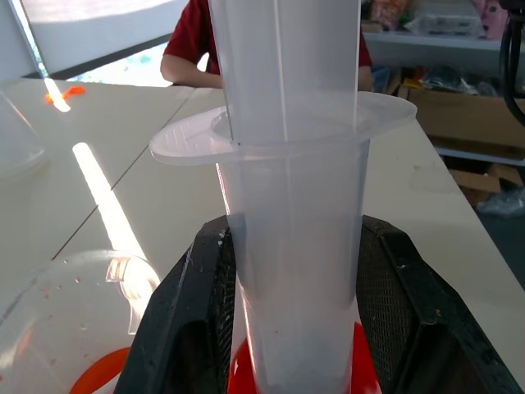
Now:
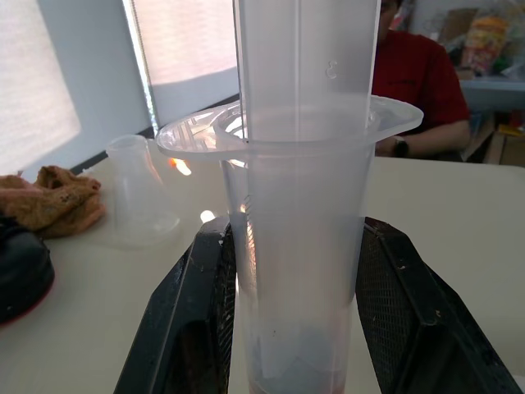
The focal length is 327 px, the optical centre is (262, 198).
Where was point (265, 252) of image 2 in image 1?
moved
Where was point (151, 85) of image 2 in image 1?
[31, 23]
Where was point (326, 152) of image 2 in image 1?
moved
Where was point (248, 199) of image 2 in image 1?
moved
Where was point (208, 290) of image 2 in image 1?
on the gripper
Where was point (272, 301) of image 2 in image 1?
moved
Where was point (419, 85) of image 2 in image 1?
hidden
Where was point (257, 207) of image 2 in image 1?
moved
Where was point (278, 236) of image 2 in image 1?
moved
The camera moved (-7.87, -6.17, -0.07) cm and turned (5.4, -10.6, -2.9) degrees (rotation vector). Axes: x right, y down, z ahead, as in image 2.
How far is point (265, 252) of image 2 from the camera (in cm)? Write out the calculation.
Same point in image 1: it moved, so can't triangulate
Depth ~ 8.1 cm
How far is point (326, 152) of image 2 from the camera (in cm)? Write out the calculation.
Same point in image 1: it moved, so can't triangulate
Depth ~ 6.8 cm
